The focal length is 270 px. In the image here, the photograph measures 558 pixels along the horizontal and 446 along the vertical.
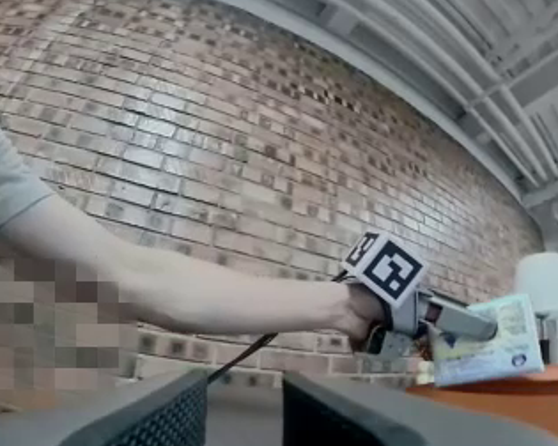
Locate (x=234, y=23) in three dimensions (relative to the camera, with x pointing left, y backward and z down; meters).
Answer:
(0.178, -1.093, -0.935)

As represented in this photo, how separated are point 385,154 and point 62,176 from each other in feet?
4.20

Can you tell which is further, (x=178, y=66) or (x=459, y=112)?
(x=459, y=112)

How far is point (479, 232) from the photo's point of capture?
1564 millimetres

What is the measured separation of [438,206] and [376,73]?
87.3cm

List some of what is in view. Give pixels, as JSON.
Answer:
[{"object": "pack", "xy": [509, 356]}]

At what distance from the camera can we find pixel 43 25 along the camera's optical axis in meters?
0.64

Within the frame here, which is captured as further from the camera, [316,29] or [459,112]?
[459,112]

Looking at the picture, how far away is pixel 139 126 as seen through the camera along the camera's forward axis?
0.70 metres

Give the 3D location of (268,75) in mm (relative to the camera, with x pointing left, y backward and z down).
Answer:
(31, -1050, -616)

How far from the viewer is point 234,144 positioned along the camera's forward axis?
0.84 metres

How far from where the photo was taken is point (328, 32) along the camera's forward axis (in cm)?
146.0

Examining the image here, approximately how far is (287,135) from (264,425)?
89.4cm

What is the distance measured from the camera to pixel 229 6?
113.5 centimetres

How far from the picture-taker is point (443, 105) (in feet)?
6.92

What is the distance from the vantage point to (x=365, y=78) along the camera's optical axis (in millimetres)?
1462

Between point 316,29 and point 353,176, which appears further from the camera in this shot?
point 316,29

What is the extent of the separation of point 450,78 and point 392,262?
1972mm
